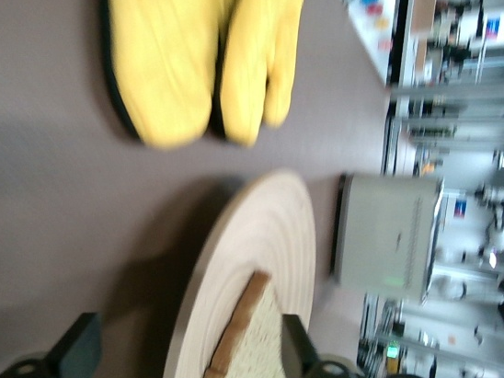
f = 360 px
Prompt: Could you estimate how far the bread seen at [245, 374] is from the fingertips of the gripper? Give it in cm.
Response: approx. 18.3 cm

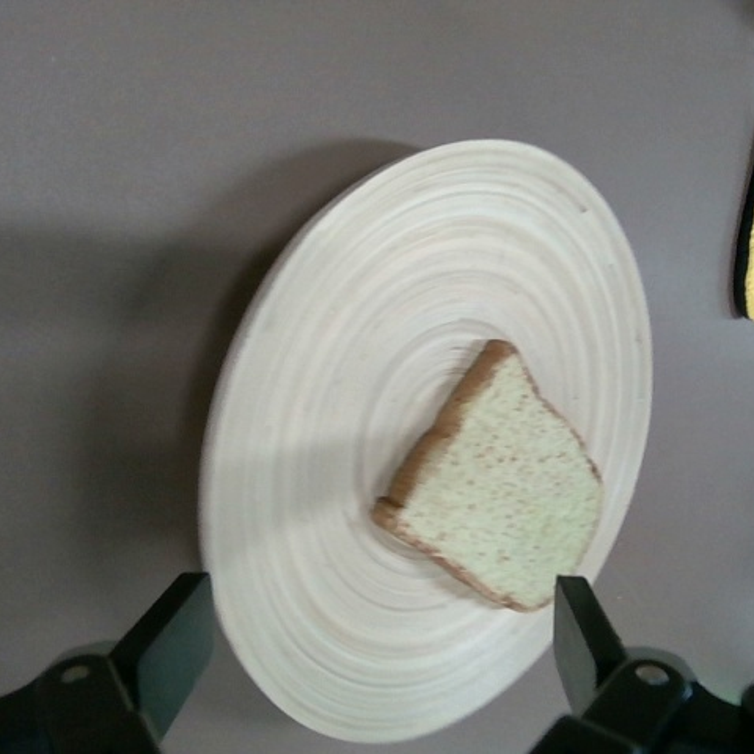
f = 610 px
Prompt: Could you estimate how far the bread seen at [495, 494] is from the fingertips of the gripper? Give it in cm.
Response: approx. 17.7 cm

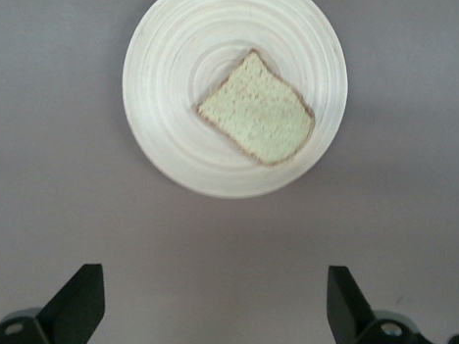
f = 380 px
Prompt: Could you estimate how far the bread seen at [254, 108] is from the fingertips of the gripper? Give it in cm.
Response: approx. 37.6 cm

